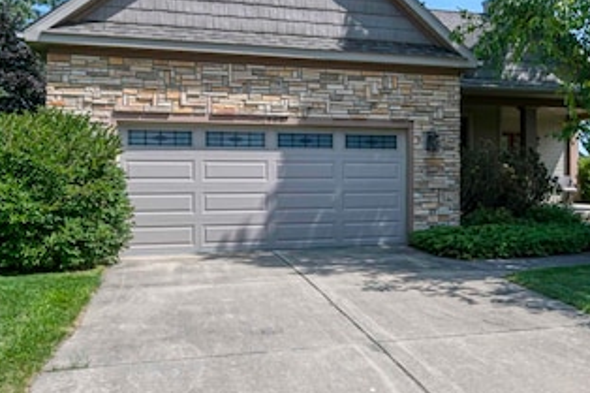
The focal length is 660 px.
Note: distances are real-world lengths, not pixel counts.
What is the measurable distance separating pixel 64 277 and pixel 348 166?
5136mm

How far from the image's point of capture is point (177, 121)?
447 inches

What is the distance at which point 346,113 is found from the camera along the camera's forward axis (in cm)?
1180

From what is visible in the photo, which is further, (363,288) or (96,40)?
(96,40)

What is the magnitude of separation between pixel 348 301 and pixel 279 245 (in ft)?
15.3

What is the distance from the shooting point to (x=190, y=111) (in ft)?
37.2

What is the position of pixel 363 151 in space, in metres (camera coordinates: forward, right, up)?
(12.10, 1.28, 0.84)

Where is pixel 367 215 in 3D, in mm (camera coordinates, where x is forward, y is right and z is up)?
(12170, 1356, -340)

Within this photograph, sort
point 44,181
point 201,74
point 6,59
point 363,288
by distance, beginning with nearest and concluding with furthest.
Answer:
1. point 363,288
2. point 44,181
3. point 201,74
4. point 6,59

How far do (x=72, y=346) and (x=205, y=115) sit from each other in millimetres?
6164

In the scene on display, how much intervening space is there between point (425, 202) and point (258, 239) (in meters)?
3.14

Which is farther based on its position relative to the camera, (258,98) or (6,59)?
(6,59)

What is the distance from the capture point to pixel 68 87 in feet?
36.2

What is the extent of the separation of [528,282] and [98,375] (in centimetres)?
518

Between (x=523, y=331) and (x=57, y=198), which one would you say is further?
(x=57, y=198)

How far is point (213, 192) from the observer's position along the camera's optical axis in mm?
11598

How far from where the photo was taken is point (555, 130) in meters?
16.8

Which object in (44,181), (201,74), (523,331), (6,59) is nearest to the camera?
(523,331)

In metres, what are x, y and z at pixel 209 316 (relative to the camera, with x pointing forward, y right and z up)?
(6.73, -0.81, -1.17)

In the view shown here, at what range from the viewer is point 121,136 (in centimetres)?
1132

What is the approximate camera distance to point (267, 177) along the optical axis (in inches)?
462

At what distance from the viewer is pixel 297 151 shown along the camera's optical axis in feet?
38.8

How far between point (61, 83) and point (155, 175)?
2.01 meters
